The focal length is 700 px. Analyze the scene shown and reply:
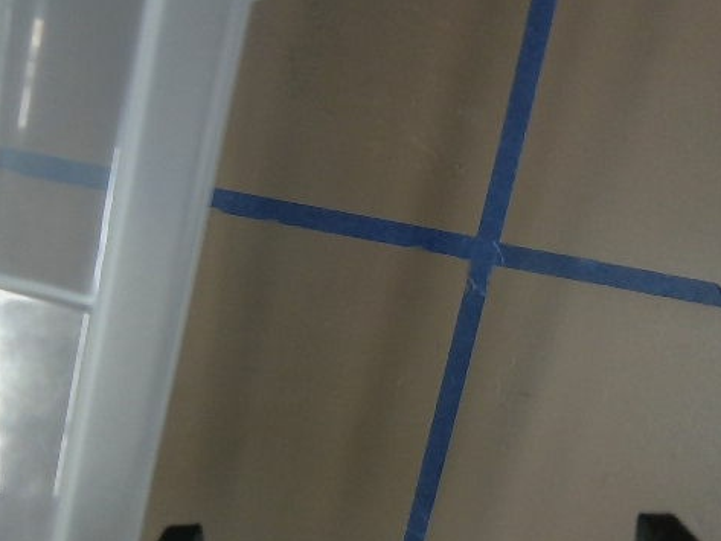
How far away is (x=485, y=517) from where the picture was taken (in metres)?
0.332

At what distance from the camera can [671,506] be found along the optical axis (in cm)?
32.9

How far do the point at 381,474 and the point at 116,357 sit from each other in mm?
131

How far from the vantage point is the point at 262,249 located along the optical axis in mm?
299

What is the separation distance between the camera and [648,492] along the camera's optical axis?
1.075 feet

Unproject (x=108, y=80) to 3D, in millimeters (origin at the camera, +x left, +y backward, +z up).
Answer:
(100, -281, 75)

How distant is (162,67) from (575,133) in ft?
0.550

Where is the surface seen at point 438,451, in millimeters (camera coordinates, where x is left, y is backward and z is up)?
(-36, -323, -83)

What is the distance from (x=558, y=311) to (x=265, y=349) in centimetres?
12.9

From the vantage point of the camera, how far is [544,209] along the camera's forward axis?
0.294m

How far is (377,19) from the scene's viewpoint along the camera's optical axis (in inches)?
10.83

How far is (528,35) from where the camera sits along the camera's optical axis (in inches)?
10.89

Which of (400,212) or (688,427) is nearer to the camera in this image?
(400,212)

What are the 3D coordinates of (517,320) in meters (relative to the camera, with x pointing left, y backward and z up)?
(-0.069, -0.307, -0.022)

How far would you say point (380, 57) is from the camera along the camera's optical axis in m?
0.279

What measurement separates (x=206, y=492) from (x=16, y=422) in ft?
0.293

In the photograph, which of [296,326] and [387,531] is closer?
[296,326]

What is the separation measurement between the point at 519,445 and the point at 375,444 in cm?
6.6

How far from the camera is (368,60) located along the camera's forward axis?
27.9 cm

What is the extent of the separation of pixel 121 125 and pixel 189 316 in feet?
0.276

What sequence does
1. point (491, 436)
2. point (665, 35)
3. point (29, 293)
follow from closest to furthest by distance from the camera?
1. point (665, 35)
2. point (29, 293)
3. point (491, 436)

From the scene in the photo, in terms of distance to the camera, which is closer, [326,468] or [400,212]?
[400,212]

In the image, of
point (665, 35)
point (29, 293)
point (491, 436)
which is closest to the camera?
point (665, 35)
